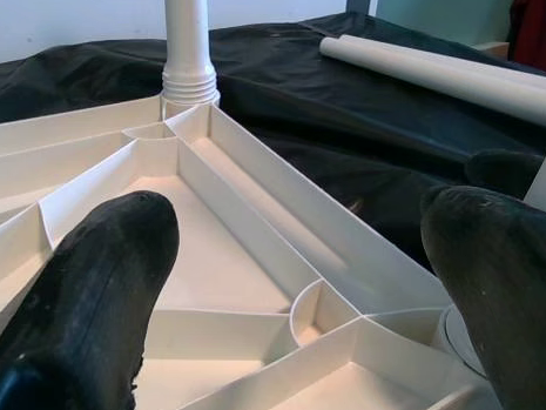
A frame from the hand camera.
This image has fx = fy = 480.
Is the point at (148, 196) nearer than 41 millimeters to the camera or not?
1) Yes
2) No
2)
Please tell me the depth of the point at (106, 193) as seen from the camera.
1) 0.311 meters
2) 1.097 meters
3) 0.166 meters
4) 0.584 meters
1)
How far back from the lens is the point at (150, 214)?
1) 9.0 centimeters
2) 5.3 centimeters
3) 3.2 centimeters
1)
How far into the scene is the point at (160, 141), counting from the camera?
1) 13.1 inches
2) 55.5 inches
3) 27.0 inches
1)
